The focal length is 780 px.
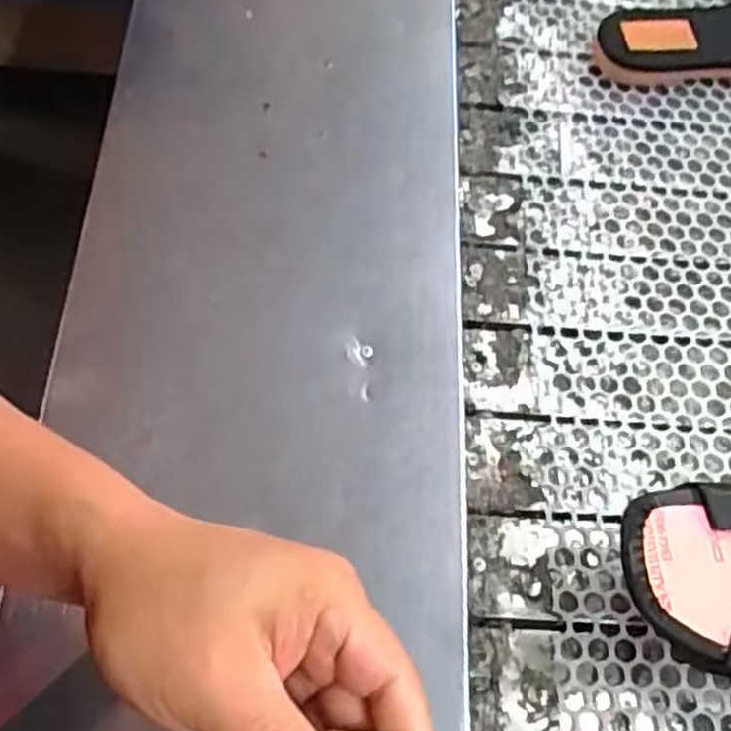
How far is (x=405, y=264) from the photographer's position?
1.688ft

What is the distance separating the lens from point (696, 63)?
648mm

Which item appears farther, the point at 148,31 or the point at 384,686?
the point at 148,31

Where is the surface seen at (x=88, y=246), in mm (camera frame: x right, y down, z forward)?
(-166, -68, 501)

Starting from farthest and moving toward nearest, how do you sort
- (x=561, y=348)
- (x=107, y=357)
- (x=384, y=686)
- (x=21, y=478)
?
1. (x=561, y=348)
2. (x=107, y=357)
3. (x=21, y=478)
4. (x=384, y=686)

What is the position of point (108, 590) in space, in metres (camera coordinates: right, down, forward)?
(-0.080, 0.071, 0.242)

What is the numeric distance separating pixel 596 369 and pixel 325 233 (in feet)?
0.642

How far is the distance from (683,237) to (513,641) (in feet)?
1.059

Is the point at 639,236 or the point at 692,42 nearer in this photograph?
the point at 639,236

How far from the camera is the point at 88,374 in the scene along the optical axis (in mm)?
455

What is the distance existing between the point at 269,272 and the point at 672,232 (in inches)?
11.32

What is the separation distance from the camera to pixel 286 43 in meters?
0.620

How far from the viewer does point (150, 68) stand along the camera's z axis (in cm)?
60.3

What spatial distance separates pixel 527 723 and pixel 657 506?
0.440ft

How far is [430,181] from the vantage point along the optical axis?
540mm

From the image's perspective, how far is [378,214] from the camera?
53.2 cm

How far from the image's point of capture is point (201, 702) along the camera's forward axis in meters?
0.222

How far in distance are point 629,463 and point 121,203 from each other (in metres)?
0.360

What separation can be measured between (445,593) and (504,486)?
0.082m

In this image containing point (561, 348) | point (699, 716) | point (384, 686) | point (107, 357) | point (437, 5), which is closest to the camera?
point (384, 686)

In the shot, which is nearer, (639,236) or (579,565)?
(579,565)

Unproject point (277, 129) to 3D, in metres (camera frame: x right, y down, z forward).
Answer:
(-0.059, -0.156, 0.572)

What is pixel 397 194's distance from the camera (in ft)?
1.762
